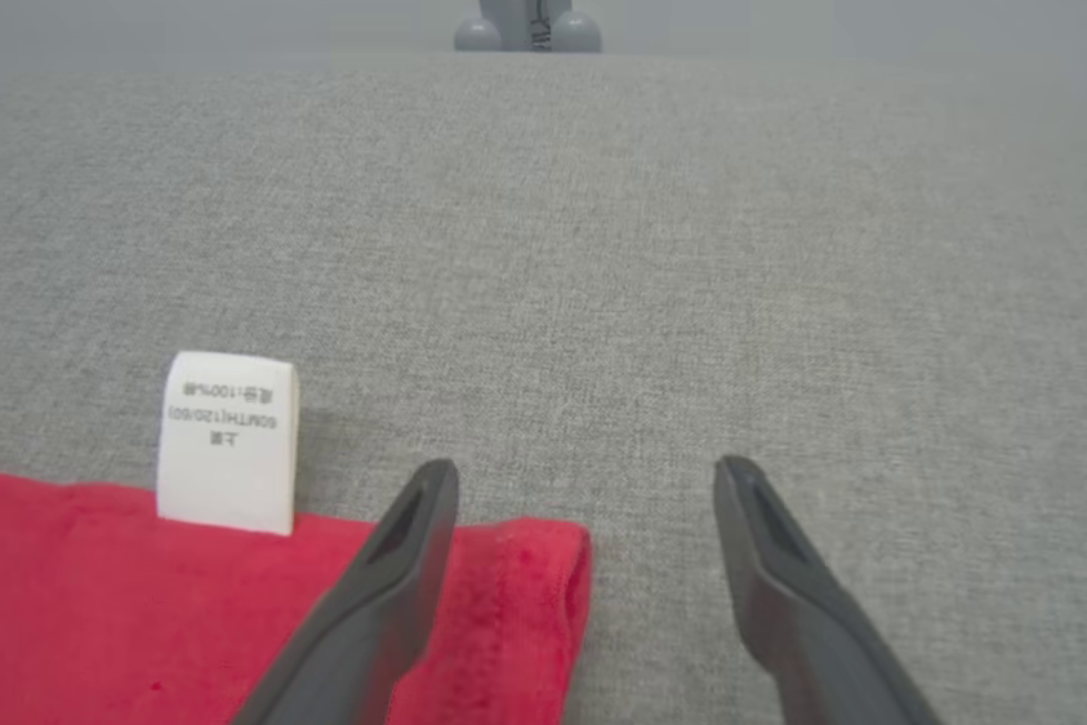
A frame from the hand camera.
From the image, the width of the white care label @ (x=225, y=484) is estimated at 2.5 centimetres.
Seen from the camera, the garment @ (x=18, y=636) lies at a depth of 11.0 centimetres.
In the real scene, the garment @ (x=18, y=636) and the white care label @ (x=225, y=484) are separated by 4.4 centimetres, point to point.
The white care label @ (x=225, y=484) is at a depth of 11.7 centimetres.
